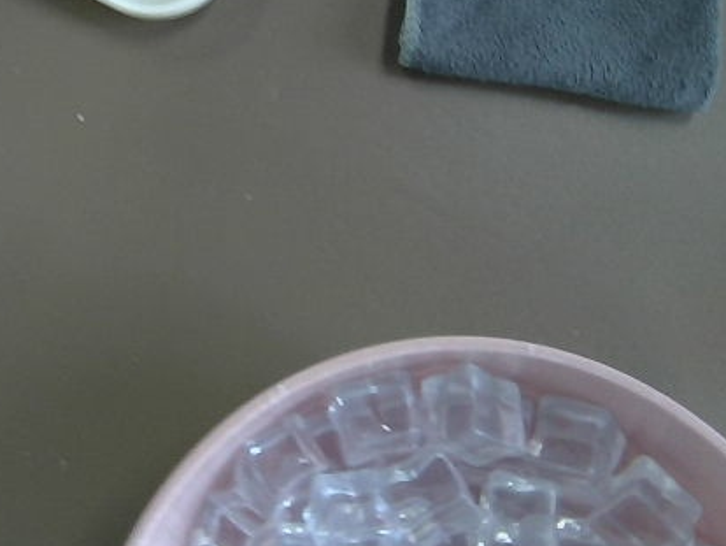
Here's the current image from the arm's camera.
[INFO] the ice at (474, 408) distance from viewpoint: 23.2 centimeters
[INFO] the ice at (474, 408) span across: 2.8 centimeters
